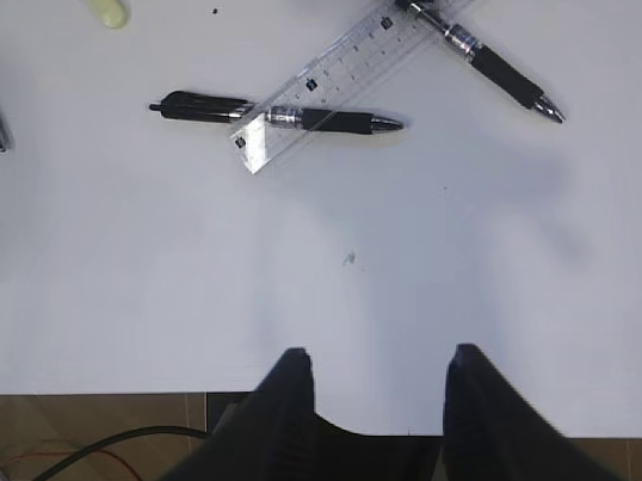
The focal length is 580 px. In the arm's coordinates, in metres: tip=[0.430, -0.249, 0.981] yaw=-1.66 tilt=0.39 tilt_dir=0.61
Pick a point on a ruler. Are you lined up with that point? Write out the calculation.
Ruler: pixel (360, 57)
Where the gripper would land: (462, 244)
Gap right in the image ≈ -0.053 m
Gap up in the image ≈ 0.096 m
Image right, in the arm's axes = (cos(yaw), sin(yaw)) = (cos(-1.66), sin(-1.66)) = (-0.089, -0.996)
Image up, in the arm's axes = (-sin(yaw), cos(yaw)) = (0.996, -0.089)
Move = gap right × image right + gap up × image up = -0.053 × (-0.089, -0.996) + 0.096 × (0.996, -0.089) = (0.100, 0.044) m
Goal = tip + move = (0.430, -0.249) + (0.100, 0.044) = (0.530, -0.205) m
Length of the move = √(0.100² + 0.044²) = 0.109 m
Lined up (within 0.02 m)? 0.109 ≥ 0.02, so no
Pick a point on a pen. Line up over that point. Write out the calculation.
Pen: pixel (417, 1)
Where the gripper would land: (462, 244)
Gap right in the image ≈ -0.024 m
Gap up in the image ≈ 0.122 m
Image right, in the arm's axes = (cos(yaw), sin(yaw)) = (cos(-1.66), sin(-1.66)) = (-0.089, -0.996)
Image up, in the arm's axes = (-sin(yaw), cos(yaw)) = (0.996, -0.089)
Move = gap right × image right + gap up × image up = -0.024 × (-0.089, -0.996) + 0.122 × (0.996, -0.089) = (0.124, 0.013) m
Goal = tip + move = (0.430, -0.249) + (0.124, 0.013) = (0.554, -0.236) m
Length of the move = √(0.124² + 0.013²) = 0.125 m
Lined up before moving (within 0.02 m)? 0.125 ≥ 0.02, so no
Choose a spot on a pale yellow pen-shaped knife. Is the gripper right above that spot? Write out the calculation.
Pale yellow pen-shaped knife: pixel (113, 10)
Where the gripper would land: (462, 244)
Gap right in the image ≈ -0.201 m
Gap up in the image ≈ 0.130 m
Image right, in the arm's axes = (cos(yaw), sin(yaw)) = (cos(-1.66), sin(-1.66)) = (-0.089, -0.996)
Image up, in the arm's axes = (-sin(yaw), cos(yaw)) = (0.996, -0.089)
Move = gap right × image right + gap up × image up = -0.201 × (-0.089, -0.996) + 0.130 × (0.996, -0.089) = (0.147, 0.189) m
Goal = tip + move = (0.430, -0.249) + (0.147, 0.189) = (0.577, -0.060) m
Length of the move = √(0.147² + 0.189²) = 0.239 m
Lined up (within 0.02 m)? 0.239 ≥ 0.02, so no
